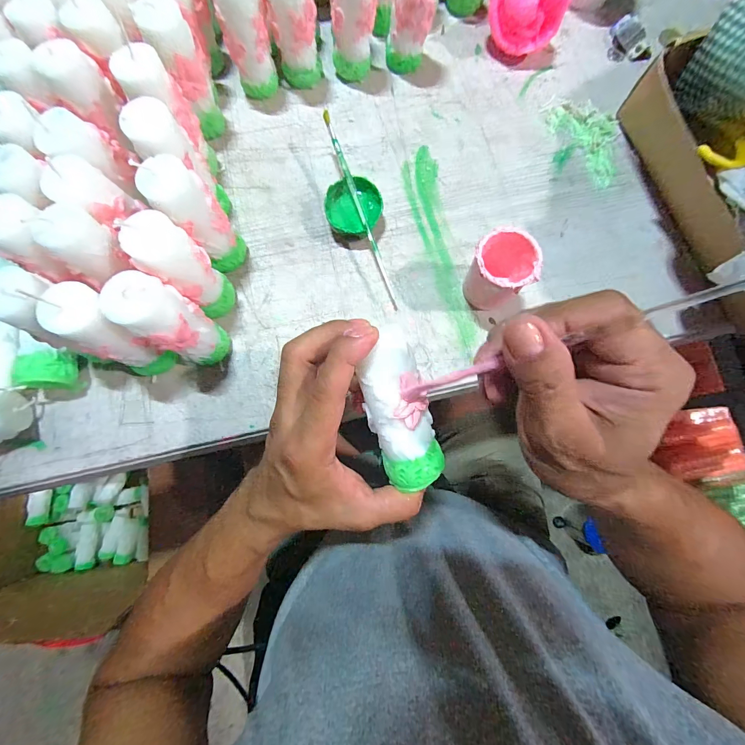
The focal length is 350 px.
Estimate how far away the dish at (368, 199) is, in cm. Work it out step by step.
Edges: (354, 176), (354, 238)
Physical size ≈ 6.1 cm
Size in pixels = 238 - 176 = 62 px
Depth = focal length · physical size / size in pixels = 350 · 6.1 / 62 = 34.4 cm
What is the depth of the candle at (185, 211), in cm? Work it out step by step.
Edges: (142, 162), (246, 258)
Physical size ≈ 11.9 cm
Size in pixels = √((246 - 142)² + (258 - 162)²) = 142 px
Depth = focal length · physical size / size in pixels = 350 · 11.9 / 142 = 29.3 cm
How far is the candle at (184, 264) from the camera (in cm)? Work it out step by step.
Edges: (121, 221), (232, 309)
Physical size ≈ 11.4 cm
Size in pixels = √((232 - 121)² + (309 - 221)²) = 142 px
Depth = focal length · physical size / size in pixels = 350 · 11.4 / 142 = 28.1 cm
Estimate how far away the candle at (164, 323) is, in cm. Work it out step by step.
Edges: (107, 281), (224, 358)
Physical size ≈ 11.0 cm
Size in pixels = √((224 - 107)² + (358 - 281)²) = 140 px
Depth = focal length · physical size / size in pixels = 350 · 11.0 / 140 = 27.5 cm
